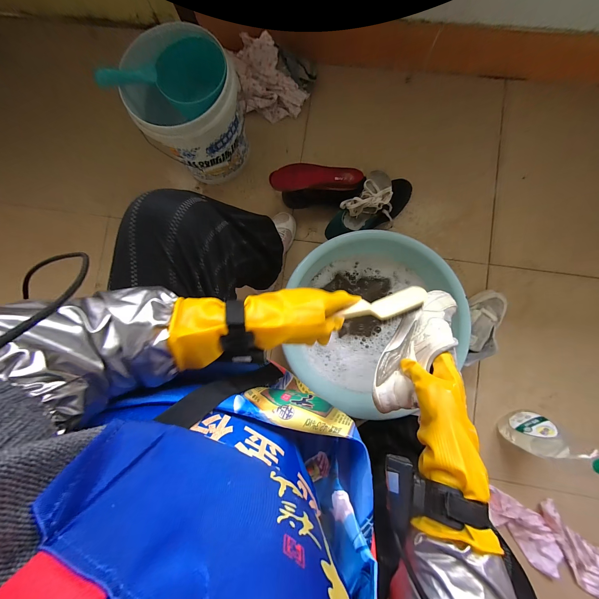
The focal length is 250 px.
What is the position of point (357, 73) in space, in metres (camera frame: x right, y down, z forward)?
(0.182, -0.706, 0.792)

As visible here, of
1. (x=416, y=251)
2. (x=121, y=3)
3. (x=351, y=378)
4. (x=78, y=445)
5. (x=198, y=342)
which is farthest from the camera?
(x=121, y=3)

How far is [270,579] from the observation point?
0.121 metres

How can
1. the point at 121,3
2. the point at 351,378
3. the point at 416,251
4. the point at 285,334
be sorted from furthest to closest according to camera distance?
the point at 121,3
the point at 351,378
the point at 416,251
the point at 285,334

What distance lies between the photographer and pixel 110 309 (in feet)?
0.785

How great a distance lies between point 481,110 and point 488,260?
0.463 m

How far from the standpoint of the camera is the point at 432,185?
771 mm

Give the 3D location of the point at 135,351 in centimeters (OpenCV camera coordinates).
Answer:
(-15.3, 4.9, 23.7)

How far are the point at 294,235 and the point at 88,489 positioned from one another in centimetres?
72.4

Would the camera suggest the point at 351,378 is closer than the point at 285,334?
No

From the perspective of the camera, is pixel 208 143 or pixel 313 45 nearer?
pixel 208 143

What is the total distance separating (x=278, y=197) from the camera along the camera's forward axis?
799mm

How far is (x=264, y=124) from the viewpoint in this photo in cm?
82.7

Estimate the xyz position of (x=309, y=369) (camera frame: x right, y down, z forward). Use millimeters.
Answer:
(26, 186, 674)

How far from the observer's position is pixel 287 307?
0.305 m

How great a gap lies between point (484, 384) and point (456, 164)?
25.87 inches

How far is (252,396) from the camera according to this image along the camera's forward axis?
31.5 centimetres

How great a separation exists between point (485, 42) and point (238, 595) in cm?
117.6

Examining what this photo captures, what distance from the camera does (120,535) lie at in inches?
4.47

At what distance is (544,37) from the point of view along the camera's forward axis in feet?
2.258

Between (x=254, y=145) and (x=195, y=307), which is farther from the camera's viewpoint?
(x=254, y=145)

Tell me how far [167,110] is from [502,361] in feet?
3.984
